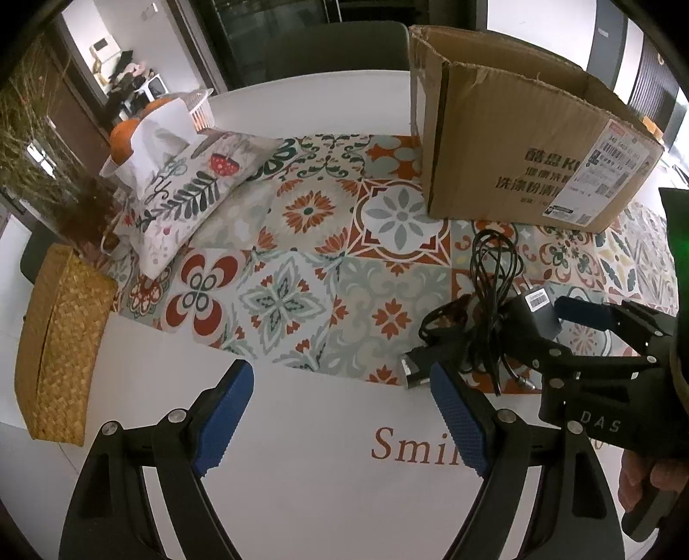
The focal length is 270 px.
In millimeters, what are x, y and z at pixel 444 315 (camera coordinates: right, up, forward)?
(77, -16, 187)

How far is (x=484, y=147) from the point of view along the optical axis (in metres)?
0.145

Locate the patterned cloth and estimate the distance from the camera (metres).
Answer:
[301, 241], 0.241 metres

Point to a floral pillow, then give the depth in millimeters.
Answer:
(189, 190), 240 millimeters

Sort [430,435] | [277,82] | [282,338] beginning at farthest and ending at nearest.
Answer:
[277,82] > [282,338] > [430,435]

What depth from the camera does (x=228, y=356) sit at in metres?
0.210

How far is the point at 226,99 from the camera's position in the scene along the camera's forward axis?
18.53 inches

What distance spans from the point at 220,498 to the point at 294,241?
247 mm

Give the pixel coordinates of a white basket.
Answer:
(193, 108)

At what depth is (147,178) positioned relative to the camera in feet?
0.708

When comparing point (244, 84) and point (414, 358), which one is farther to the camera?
point (244, 84)

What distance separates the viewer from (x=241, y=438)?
0.589 ft

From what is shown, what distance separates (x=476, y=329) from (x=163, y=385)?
0.279 metres

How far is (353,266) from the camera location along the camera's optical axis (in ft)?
0.740

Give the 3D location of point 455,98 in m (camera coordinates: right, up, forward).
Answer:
(0.068, 0.117, 0.117)

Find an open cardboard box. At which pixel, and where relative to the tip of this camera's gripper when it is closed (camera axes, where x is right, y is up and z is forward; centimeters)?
[529,142], offset (13.2, 14.0, -0.2)

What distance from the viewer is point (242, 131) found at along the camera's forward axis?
367 millimetres

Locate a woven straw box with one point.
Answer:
[60, 345]

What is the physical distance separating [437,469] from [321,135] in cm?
39.5

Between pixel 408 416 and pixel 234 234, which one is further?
pixel 234 234

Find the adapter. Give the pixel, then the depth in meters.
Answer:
(538,312), 0.144 meters

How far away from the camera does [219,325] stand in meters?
0.222

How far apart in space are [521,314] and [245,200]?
29.7 cm
